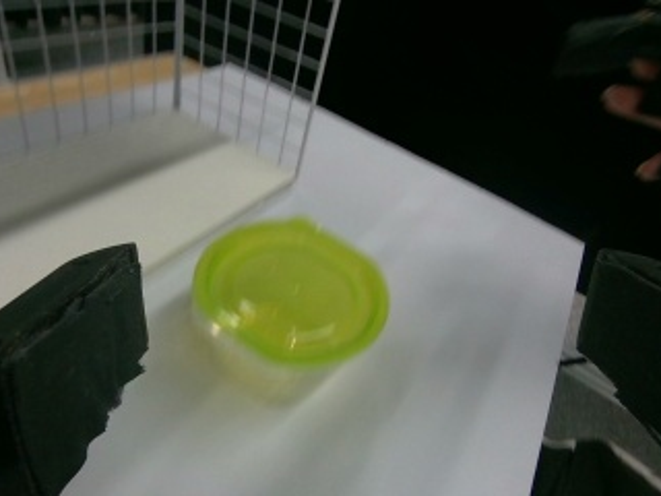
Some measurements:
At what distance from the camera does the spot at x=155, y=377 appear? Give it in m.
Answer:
The camera is 0.247 metres from the spot at x=155, y=377.
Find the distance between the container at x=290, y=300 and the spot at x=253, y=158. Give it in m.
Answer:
My estimate is 0.218 metres.
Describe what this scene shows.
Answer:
A small round tub with a translucent lid sits on a white tabletop, between the dark jaws of a gripper. Beside it is a white wire rack or basket with a pale base. The background is mostly dark, with part of a person's hand visible at the upper right.
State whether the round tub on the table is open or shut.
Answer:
The tub is shut, with its lid on.
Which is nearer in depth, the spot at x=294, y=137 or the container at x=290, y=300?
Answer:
I'd say the container at x=290, y=300.
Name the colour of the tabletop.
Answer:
The tabletop is white.
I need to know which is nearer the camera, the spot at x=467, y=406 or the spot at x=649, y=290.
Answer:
Closer: the spot at x=649, y=290
